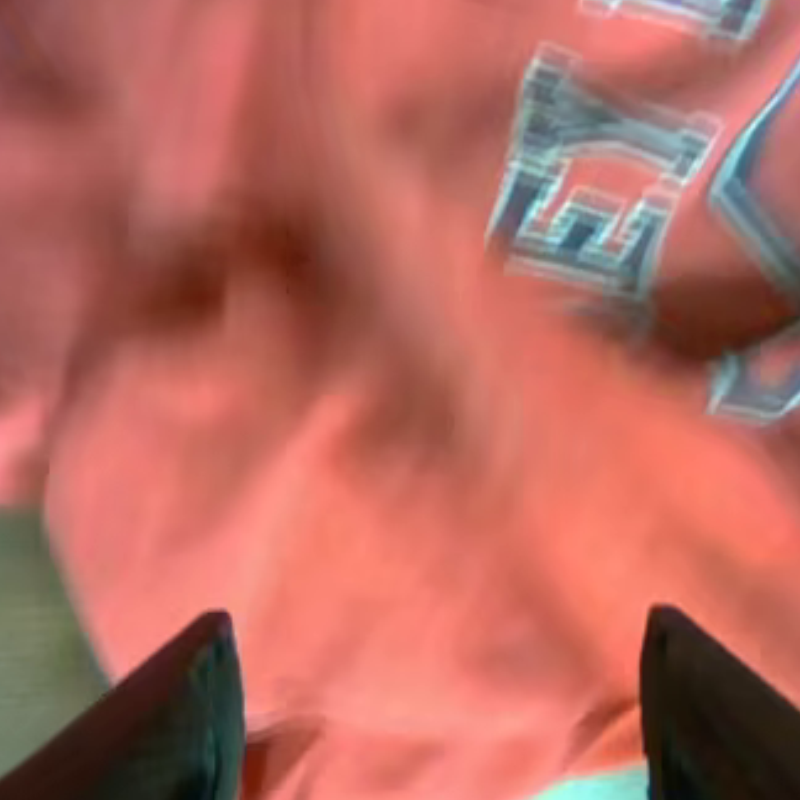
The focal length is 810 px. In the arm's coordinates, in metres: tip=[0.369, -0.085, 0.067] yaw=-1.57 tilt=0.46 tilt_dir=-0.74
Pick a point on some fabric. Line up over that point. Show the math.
Fabric: pixel (80, 270)
Spot straight below the gripper: (326, 484)
Error right in the image ~ -0.045 m
Error up in the image ~ 0.044 m
Image right, in the arm's axes = (cos(yaw), sin(yaw)) = (cos(-1.57), sin(-1.57)) = (0.001, -1.000)
Image up, in the arm's axes = (-sin(yaw), cos(yaw)) = (1.000, 0.001)
Move = error right * image right + error up * image up = -0.045 * (0.001, -1.000) + 0.044 * (1.000, 0.001) = (0.044, 0.045) m
Goal = tip + move = (0.369, -0.085) + (0.044, 0.045) = (0.413, -0.040) m
Length of the move = sqrt(0.044**2 + 0.045**2) = 0.063 m
Lined up already (within 0.02 m)? 0.063 >= 0.02, so no
